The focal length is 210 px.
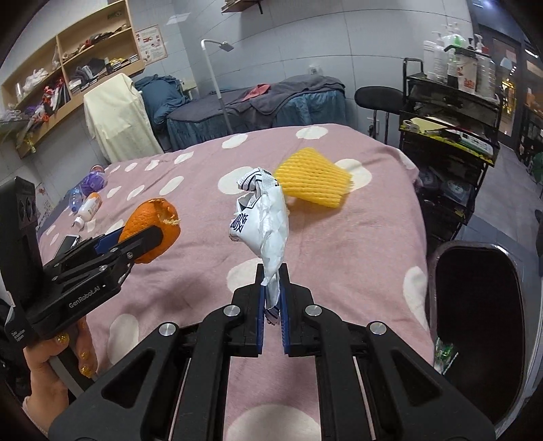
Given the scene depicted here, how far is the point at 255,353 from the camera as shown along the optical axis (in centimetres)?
6.5

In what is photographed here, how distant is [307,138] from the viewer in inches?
15.36

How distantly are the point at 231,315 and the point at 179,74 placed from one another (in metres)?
3.181

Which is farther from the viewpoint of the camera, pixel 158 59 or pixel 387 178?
pixel 158 59

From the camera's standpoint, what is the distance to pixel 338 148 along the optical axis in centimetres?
33.8

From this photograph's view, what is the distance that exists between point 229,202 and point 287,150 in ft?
0.485

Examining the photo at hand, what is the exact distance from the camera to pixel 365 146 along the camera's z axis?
333 millimetres

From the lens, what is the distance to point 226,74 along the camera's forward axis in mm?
1817

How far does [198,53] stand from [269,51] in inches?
52.42

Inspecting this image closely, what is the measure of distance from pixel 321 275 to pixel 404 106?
25.74 inches

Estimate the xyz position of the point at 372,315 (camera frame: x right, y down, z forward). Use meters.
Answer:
(0.082, 0.078, 0.144)

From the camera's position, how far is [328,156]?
1.071 feet

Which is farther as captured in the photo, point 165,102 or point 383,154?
point 165,102

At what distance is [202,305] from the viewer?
0.655ft

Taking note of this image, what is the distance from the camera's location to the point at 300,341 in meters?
0.066

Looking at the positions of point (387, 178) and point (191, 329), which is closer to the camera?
point (191, 329)

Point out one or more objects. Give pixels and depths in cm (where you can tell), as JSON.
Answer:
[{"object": "crumpled white wrapper", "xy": [263, 221], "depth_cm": 11.1}, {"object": "yellow foam fruit net", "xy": [312, 181]}, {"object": "dark bin", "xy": [475, 326]}]

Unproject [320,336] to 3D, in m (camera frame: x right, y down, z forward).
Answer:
(0.017, 0.042, 0.065)
